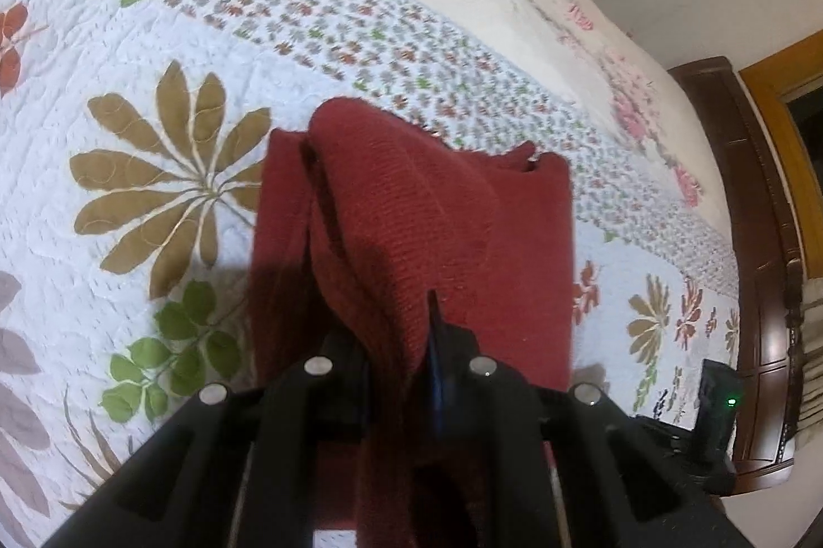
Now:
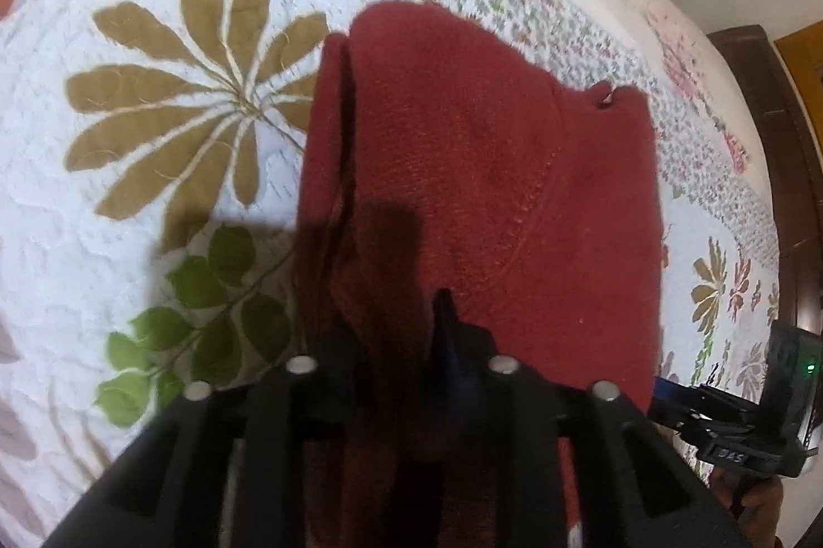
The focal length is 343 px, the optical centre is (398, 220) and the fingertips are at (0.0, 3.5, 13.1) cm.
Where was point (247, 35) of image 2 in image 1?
[208, 132]
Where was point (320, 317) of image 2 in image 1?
[270, 346]
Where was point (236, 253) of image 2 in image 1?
[202, 301]
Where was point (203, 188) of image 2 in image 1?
[178, 254]
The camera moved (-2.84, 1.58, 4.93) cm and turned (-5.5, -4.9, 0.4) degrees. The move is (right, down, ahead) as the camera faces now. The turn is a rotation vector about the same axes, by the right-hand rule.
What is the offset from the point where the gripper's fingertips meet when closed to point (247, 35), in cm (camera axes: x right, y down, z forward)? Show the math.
In image 1: (208, 132)
Lens distortion: too large to triangulate
Depth ≈ 12.8 cm
Right of the camera ≈ -6.8 cm
Down from the camera ≈ -8.4 cm
From the fingertips = (right, down, depth) − fingertips = (-6.8, -8.4, 12.8) − (0.0, 3.5, 13.1) = (-6.8, -11.9, -0.3) cm
Would closing now pinch that exact spot? no
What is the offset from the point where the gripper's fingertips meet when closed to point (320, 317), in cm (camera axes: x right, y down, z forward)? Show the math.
In image 1: (270, 346)
Lens distortion: too large to triangulate
Depth ≈ 12.6 cm
Right of the camera ≈ -3.0 cm
Down from the camera ≈ 3.7 cm
From the fingertips = (right, down, depth) − fingertips = (-3.0, 3.7, 12.6) − (0.0, 3.5, 13.1) = (-3.0, 0.2, -0.5) cm
Would closing now pinch that exact spot? maybe
